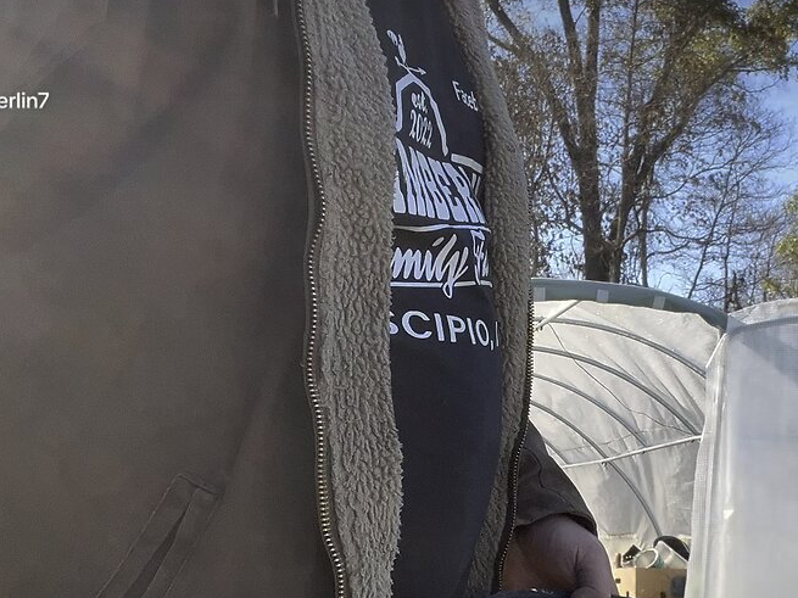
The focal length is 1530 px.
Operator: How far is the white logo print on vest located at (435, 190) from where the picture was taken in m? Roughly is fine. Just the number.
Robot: 1.00
